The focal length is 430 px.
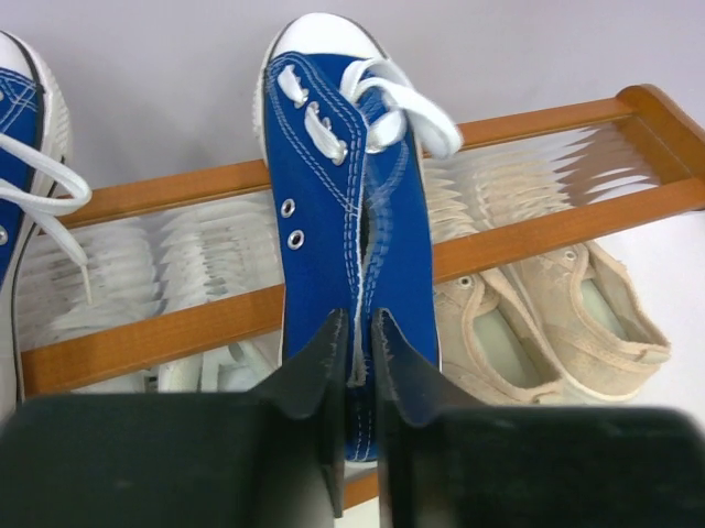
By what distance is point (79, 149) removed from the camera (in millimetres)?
340

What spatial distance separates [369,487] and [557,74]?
420 mm

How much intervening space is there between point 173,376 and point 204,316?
0.037m

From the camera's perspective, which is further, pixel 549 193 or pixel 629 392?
pixel 629 392

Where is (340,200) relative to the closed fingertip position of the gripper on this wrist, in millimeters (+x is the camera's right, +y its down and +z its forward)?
(-7, -42, 7)

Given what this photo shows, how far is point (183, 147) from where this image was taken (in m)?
0.361

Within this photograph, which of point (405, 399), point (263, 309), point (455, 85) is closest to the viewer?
point (405, 399)

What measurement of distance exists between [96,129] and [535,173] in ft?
1.060

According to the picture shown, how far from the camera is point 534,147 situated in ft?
0.945

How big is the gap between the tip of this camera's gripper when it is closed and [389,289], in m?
0.014

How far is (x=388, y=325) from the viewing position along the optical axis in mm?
124

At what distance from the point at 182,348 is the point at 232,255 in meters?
0.059

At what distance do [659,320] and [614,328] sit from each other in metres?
0.353

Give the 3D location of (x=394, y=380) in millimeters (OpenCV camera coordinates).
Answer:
(7, 23, 85)

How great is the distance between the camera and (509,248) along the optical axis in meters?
0.237

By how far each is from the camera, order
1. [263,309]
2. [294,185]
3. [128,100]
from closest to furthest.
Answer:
1. [294,185]
2. [263,309]
3. [128,100]

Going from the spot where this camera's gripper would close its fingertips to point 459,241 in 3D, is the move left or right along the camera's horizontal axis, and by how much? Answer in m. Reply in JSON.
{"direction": "right", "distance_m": 0.054}

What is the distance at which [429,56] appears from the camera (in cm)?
33.8

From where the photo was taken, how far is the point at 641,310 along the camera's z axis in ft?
0.980

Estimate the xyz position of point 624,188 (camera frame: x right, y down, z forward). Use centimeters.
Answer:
(17.3, -5.0, 27.8)

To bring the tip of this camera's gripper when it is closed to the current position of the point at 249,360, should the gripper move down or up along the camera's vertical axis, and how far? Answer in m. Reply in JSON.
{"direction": "down", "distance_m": 0.029}

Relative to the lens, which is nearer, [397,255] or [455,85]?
[397,255]

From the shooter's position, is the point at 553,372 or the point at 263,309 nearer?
the point at 263,309

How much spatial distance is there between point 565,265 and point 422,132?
0.167 meters

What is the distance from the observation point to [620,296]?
0.308 meters

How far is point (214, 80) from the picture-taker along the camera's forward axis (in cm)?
31.5

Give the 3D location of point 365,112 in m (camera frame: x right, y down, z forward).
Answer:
(0.003, -0.066, 0.187)
